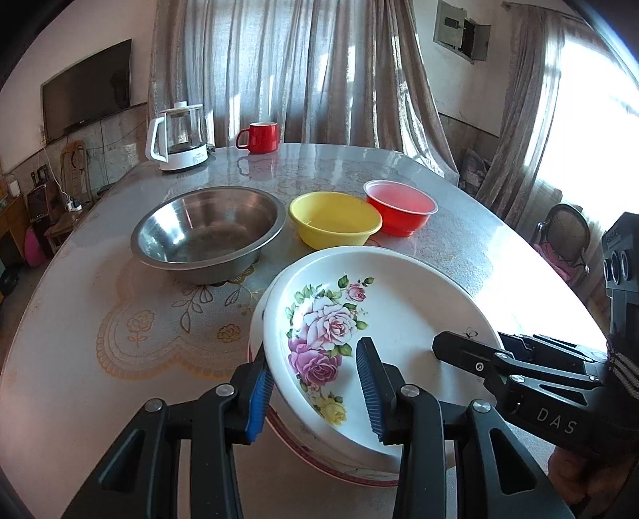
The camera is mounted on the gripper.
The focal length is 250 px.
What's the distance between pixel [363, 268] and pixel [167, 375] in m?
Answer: Approximately 0.175 m.
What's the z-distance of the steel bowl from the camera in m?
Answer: Approximately 0.285 m.
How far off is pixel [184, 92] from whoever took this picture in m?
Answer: Approximately 1.144 m.
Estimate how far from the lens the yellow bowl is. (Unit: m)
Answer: Approximately 0.334 m.
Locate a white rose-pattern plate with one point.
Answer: [399, 315]
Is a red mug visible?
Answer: Yes.
